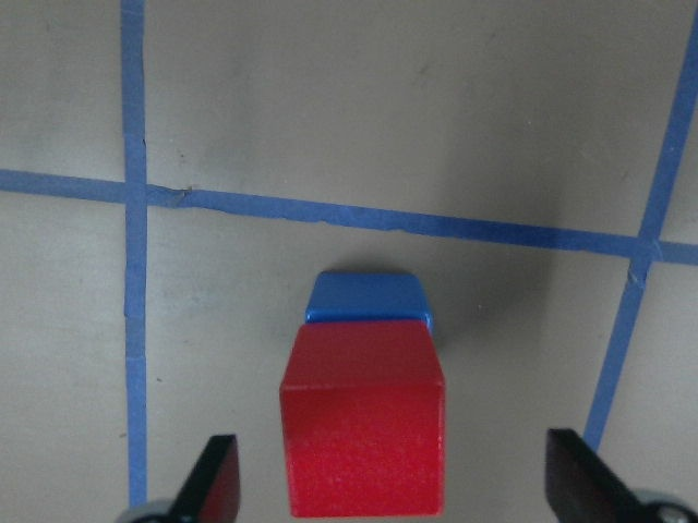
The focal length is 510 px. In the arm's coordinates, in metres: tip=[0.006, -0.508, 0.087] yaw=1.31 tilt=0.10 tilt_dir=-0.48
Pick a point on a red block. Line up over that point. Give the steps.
Red block: at (362, 386)
Where the gripper would land: (388, 444)
Gap right in the image ~ -0.008 m
Gap up in the image ~ 0.022 m
Image right, in the arm's axes = (cos(yaw), sin(yaw)) = (cos(1.31), sin(1.31)) = (0.258, 0.966)
Image up, in the arm's axes = (-sin(yaw), cos(yaw)) = (-0.966, 0.258)
Move = gap right * image right + gap up * image up = -0.008 * (0.258, 0.966) + 0.022 * (-0.966, 0.258) = (-0.023, -0.002) m
Goal = tip + move = (0.006, -0.508) + (-0.023, -0.002) = (-0.017, -0.510) m
Distance to move = sqrt((-0.023)**2 + (-0.002)**2) = 0.023 m
Lined up to begin with (within 0.02 m)? 0.023 >= 0.02, so no
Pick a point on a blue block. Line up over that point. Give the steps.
Blue block: at (345, 296)
Where the gripper would land: (388, 444)
Gap right in the image ~ -0.015 m
Gap up in the image ~ 0.032 m
Image right, in the arm's axes = (cos(yaw), sin(yaw)) = (cos(1.31), sin(1.31)) = (0.258, 0.966)
Image up, in the arm's axes = (-sin(yaw), cos(yaw)) = (-0.966, 0.258)
Move = gap right * image right + gap up * image up = -0.015 * (0.258, 0.966) + 0.032 * (-0.966, 0.258) = (-0.035, -0.006) m
Goal = tip + move = (0.006, -0.508) + (-0.035, -0.006) = (-0.029, -0.514) m
Distance to move = sqrt((-0.035)**2 + (-0.006)**2) = 0.036 m
Lined up to begin with (within 0.02 m)? 0.036 >= 0.02, so no
